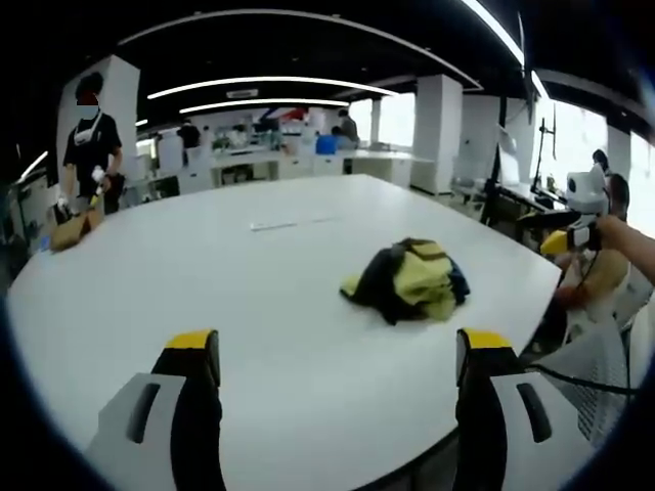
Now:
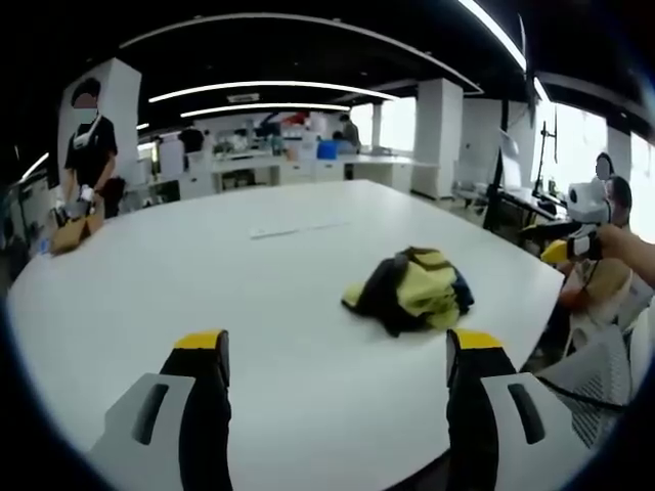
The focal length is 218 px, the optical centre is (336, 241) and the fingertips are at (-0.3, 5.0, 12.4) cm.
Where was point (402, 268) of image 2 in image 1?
[399, 258]
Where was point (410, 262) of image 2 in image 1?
[407, 252]
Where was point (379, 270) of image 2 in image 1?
[376, 260]
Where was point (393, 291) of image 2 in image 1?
[390, 280]
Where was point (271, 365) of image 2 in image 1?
[268, 356]
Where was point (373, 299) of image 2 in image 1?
[370, 288]
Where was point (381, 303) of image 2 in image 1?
[378, 292]
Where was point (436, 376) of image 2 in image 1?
[432, 364]
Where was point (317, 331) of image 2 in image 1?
[315, 321]
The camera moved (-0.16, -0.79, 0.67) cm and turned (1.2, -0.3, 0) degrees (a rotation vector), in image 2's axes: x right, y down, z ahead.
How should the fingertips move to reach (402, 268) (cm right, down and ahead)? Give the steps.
In image 1: (399, 258)
Lens distortion: small
With the camera's turn undone = (399, 258) rotated by (-1.2, 0.3, 0) degrees = (400, 263)
Disparity in y = 263 - 268 = -5 px, too small to triangulate
Depth ≈ 31.0 cm
Right of the camera ≈ 9.8 cm
Down from the camera ≈ 4.0 cm
From the fingertips = (right, down, depth) - fingertips = (9.8, 4.0, 31.0) - (-0.3, 5.0, 12.4) = (10.1, -1.0, 18.6) cm
Is that point where the fingertips would close? no
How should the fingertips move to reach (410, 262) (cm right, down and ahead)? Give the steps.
In image 1: (407, 252)
Lens distortion: small
With the camera's turn undone = (407, 252) rotated by (-1.2, 0.3, 0) degrees = (408, 257)
Disparity in y = 257 - 262 = -5 px, too small to triangulate
Depth ≈ 31.9 cm
Right of the camera ≈ 11.4 cm
Down from the camera ≈ 3.2 cm
From the fingertips = (right, down, depth) - fingertips = (11.4, 3.2, 31.9) - (-0.3, 5.0, 12.4) = (11.7, -1.8, 19.5) cm
Is that point where the fingertips would close? no
